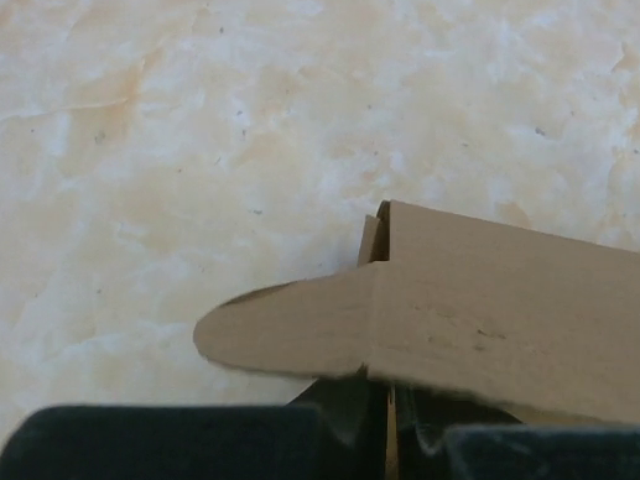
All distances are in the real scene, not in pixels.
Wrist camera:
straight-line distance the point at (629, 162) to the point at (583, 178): 3.2 centimeters.
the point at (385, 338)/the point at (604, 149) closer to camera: The point at (385, 338).
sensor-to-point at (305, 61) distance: 29.3 centimeters.
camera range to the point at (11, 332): 23.3 centimeters.
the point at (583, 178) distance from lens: 26.8 centimeters.
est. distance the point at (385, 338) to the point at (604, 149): 22.6 centimeters.
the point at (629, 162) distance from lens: 27.4 centimeters.
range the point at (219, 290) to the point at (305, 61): 13.4 centimeters.
